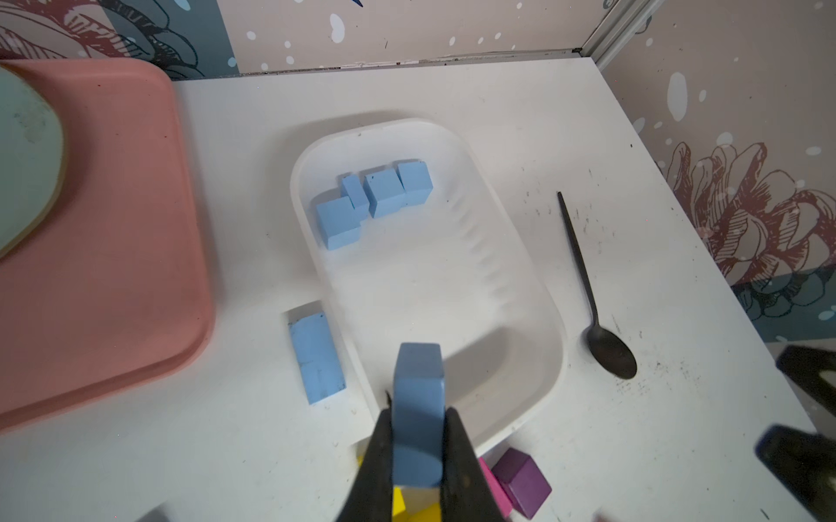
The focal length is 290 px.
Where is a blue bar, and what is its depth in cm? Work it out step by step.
Position in the image: (317, 356)
Opposite edges: (298, 363), (336, 352)
Size in the image = √((336 − 298)² + (363 − 352)²) = 40 px
Physical size ≈ 2.9 cm
Distance = focal length × physical size ÷ size in the image = 290 × 2.9 ÷ 40 = 21.0 cm
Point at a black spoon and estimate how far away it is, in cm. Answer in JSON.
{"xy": [588, 289], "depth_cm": 33.1}
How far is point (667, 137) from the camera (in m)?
0.476
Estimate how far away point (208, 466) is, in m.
0.202
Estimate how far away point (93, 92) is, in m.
0.257
